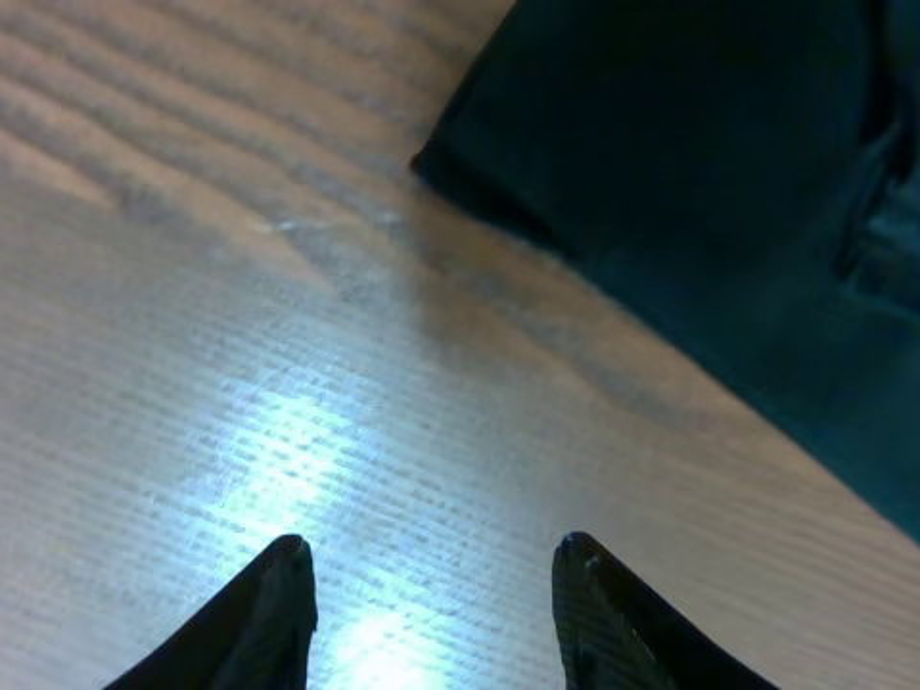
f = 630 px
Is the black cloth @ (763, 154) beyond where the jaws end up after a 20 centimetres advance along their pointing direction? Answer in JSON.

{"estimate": false}

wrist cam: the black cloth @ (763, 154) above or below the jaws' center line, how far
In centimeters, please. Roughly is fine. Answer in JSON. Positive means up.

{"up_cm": 5}

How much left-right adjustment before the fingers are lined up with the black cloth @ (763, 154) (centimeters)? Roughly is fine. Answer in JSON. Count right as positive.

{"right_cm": 8}

